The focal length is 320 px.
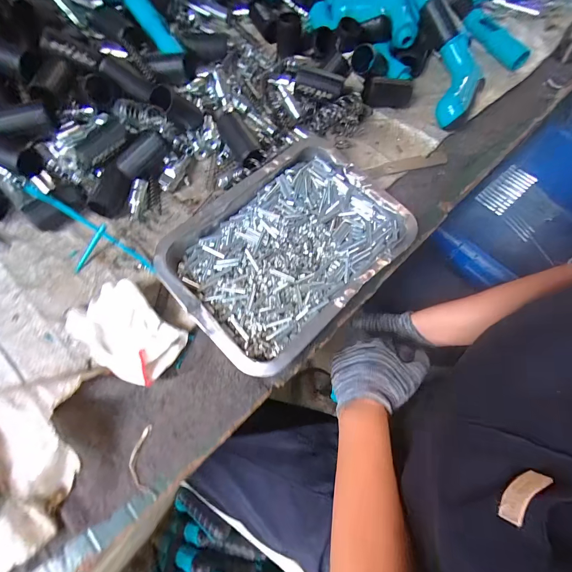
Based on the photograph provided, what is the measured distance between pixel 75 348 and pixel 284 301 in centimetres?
22.2

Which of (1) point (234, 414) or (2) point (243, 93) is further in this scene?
(2) point (243, 93)

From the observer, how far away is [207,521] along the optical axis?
20.22 inches

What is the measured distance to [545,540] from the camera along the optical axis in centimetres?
14.5

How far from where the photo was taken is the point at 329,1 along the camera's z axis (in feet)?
1.61

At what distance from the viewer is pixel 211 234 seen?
0.37m

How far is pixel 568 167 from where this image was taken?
750 mm

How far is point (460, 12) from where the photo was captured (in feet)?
1.63

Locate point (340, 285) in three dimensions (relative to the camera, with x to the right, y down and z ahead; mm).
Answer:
(60, 0, 349)

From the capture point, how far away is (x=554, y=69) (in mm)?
494

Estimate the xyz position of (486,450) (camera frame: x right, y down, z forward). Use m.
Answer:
(0.125, 0.102, 0.200)

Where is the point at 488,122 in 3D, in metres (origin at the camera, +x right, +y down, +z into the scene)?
(0.288, -0.233, 0.457)

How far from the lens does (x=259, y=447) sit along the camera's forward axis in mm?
408

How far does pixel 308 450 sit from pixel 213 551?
286mm

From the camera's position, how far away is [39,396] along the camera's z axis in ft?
0.93

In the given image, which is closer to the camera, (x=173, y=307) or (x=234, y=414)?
(x=234, y=414)

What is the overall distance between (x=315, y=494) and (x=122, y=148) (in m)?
0.48

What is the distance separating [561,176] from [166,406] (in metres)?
0.95

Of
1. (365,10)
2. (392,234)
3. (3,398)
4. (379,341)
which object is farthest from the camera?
(365,10)

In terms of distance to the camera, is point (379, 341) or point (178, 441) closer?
point (178, 441)

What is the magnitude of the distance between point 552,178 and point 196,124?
0.81 metres

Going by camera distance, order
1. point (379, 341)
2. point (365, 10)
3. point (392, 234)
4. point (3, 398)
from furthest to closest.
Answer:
point (365, 10) → point (379, 341) → point (392, 234) → point (3, 398)

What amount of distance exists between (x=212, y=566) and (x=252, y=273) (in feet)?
1.62
